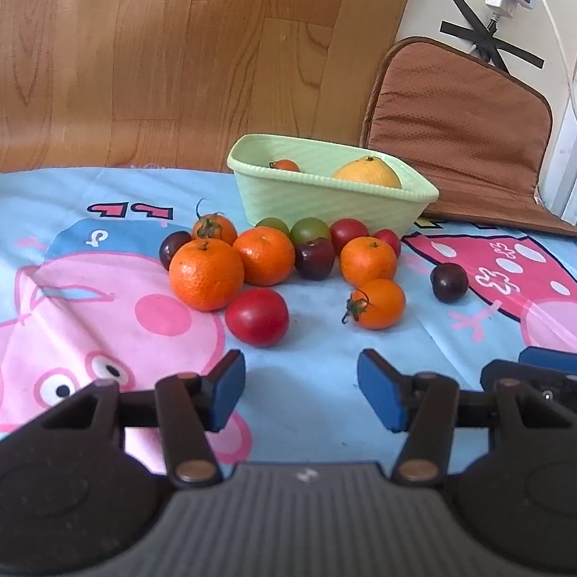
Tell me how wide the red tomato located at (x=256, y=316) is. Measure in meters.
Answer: About 0.029 m, judging by the image.
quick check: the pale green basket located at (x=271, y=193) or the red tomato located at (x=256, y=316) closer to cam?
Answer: Should be the red tomato.
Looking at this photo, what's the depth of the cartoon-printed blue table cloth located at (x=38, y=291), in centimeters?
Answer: 17.7 cm from the camera.
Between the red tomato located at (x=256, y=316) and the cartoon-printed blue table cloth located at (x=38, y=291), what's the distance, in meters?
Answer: Looks like 0.131 m.
